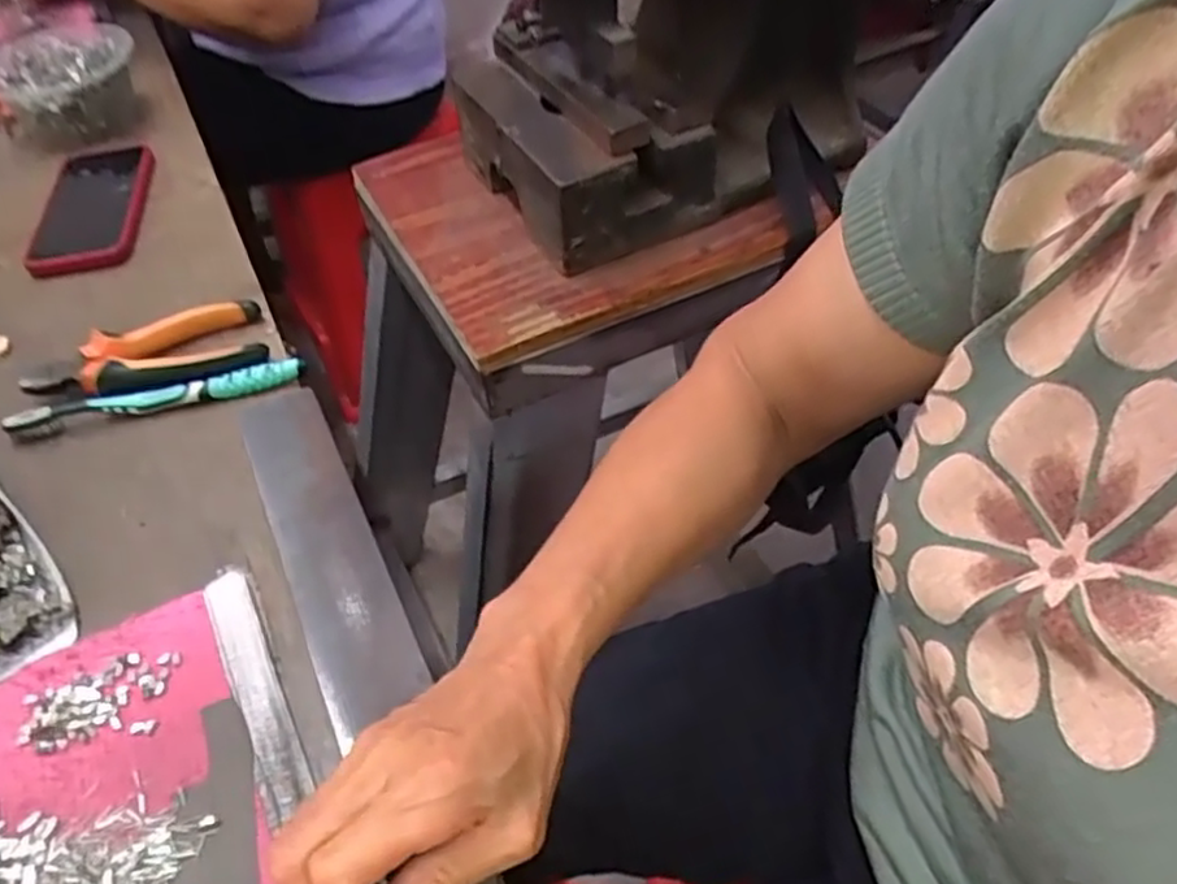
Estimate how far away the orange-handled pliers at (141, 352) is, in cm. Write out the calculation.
Edge pixels: (24, 374), (258, 322)
Actual size across the line of sight ≈ 15.7 cm
Apparent size = sqrt((258 - 24)^2 + (374 - 322)^2) = 240 px
Focal length ≈ 840 px
Distance from the camera = focal length * actual size / apparent size = 840 * 15.7 / 240 = 55.0 cm
